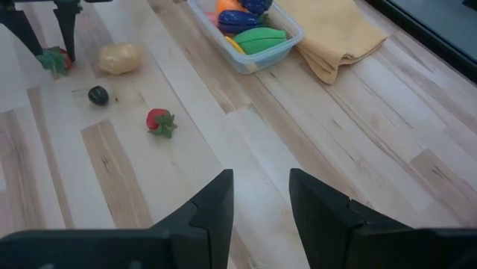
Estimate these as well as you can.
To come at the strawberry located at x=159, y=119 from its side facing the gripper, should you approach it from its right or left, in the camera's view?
Right.
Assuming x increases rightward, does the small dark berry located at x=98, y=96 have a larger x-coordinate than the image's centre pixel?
No.
